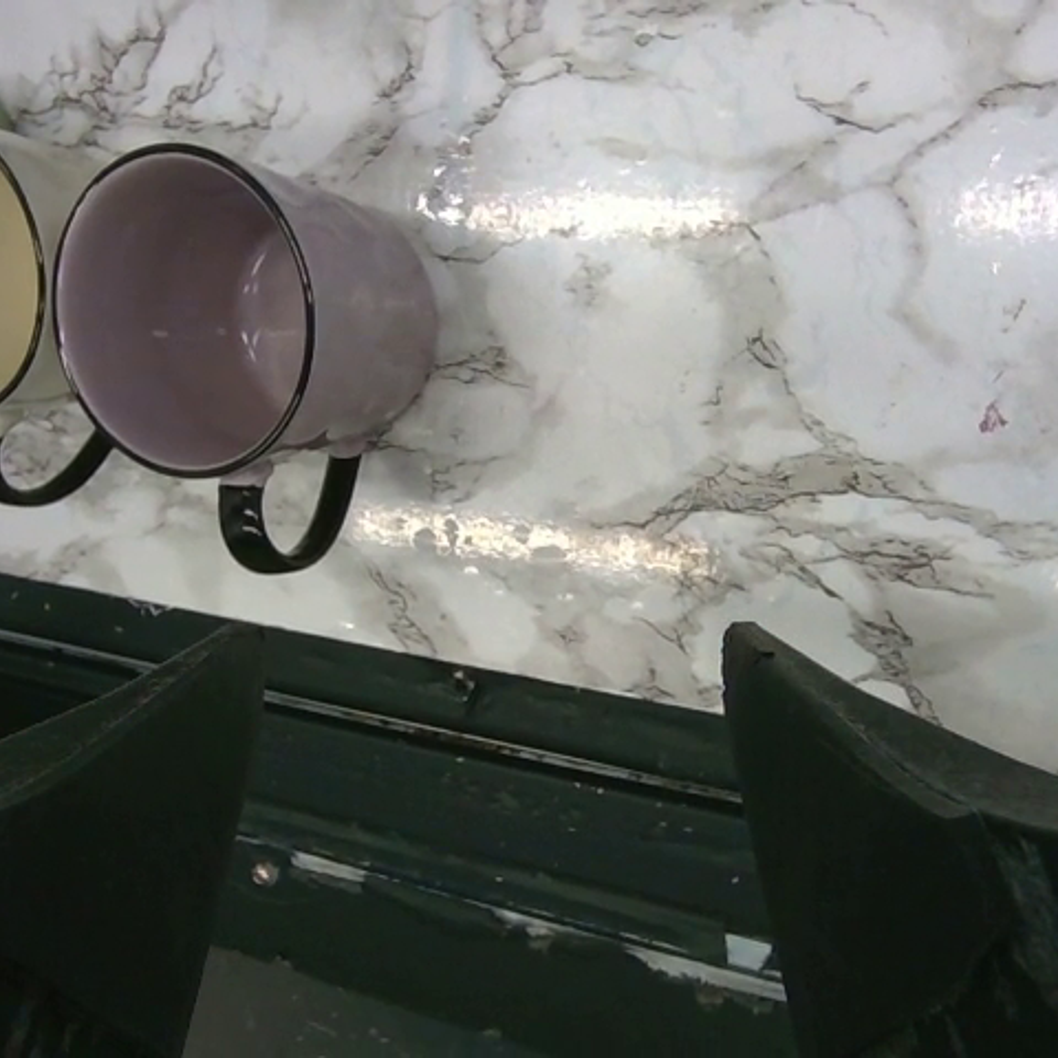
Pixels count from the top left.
Prompt: Looking from the bottom of the picture upward, is the mug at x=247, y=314 seen earlier than the handle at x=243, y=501?
Response: No.

Prompt: If someone looks at a mirrored copy of this photo, which side, left or right, should they search for the handle?
Response: Right.

Prompt: With y measured upward from the image's bottom edge, which of the mug or the handle comes first when sorting by y ascending?
Response: The handle.

